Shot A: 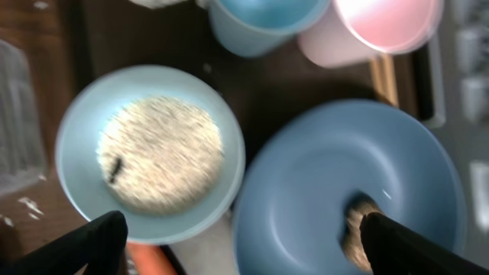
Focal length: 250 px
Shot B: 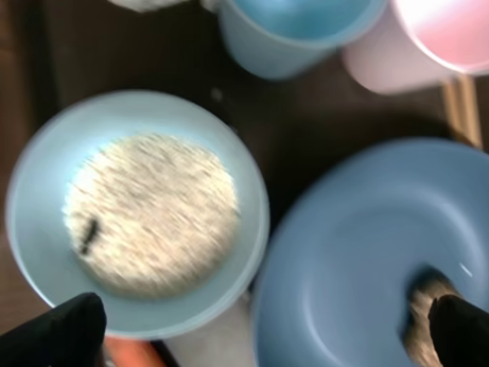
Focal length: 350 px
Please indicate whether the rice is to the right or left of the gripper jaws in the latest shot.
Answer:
left
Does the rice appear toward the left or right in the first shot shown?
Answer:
left
